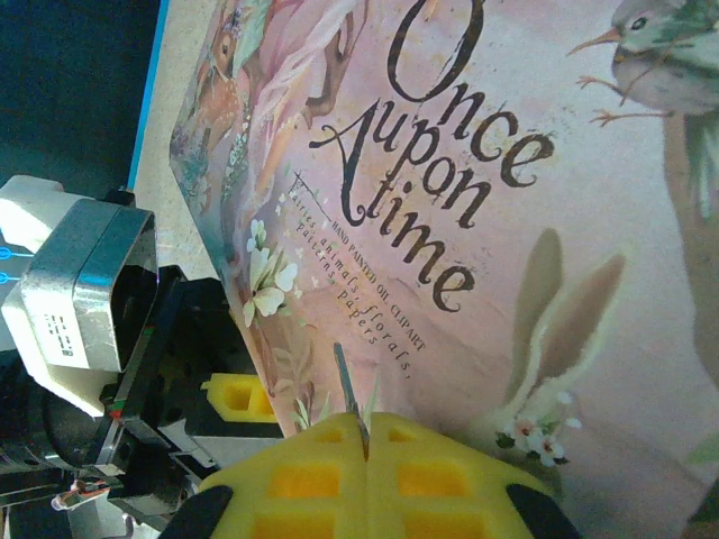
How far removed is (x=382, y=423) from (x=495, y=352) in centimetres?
2.5

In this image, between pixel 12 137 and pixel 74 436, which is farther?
pixel 12 137

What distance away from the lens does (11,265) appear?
1.964 ft

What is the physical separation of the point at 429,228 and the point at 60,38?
672 millimetres

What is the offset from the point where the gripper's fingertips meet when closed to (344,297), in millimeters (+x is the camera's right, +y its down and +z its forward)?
(-6, -29, 21)

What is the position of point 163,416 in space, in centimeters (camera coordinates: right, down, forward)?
(-7.1, 5.1, 15.7)

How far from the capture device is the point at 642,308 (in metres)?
0.064

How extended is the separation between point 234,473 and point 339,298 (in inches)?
2.20

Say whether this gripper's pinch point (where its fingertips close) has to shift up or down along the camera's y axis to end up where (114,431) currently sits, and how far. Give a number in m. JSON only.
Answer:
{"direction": "down", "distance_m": 0.022}

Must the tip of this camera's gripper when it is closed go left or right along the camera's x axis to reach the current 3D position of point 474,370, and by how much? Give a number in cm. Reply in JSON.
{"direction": "right", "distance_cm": 2.0}

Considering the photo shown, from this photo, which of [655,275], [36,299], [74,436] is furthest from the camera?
[74,436]

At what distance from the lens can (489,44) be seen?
87mm

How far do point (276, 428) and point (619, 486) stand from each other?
114 millimetres

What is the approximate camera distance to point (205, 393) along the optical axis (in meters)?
0.157

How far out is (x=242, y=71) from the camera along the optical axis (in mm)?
168

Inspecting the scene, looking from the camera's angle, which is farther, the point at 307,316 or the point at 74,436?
the point at 74,436

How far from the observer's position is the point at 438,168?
0.311 feet

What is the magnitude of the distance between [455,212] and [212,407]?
0.370 feet

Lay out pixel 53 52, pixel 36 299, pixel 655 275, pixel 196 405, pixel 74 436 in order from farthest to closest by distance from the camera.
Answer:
pixel 53 52 → pixel 74 436 → pixel 196 405 → pixel 36 299 → pixel 655 275

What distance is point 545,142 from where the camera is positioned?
77mm

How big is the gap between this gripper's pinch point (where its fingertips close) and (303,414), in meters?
0.035

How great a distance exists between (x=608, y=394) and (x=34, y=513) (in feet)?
3.009

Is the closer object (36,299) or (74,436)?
(36,299)

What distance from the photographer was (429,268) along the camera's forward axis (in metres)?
0.095

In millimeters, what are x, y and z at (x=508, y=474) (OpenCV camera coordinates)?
(22, 30, 66)

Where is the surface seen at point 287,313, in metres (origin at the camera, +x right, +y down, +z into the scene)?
(-0.022, 0.012, 0.133)

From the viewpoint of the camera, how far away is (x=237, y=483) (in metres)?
0.065
